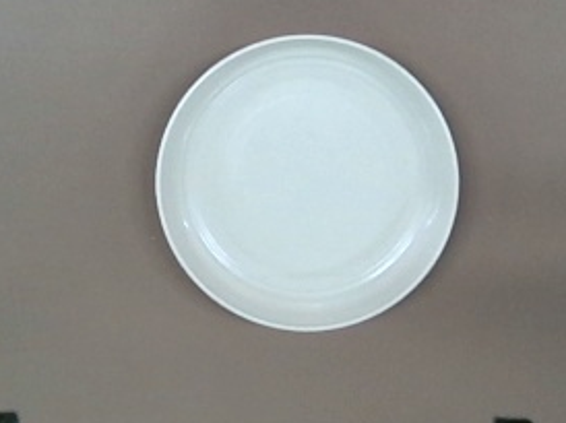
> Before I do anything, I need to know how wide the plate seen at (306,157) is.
approx. 0.199 metres
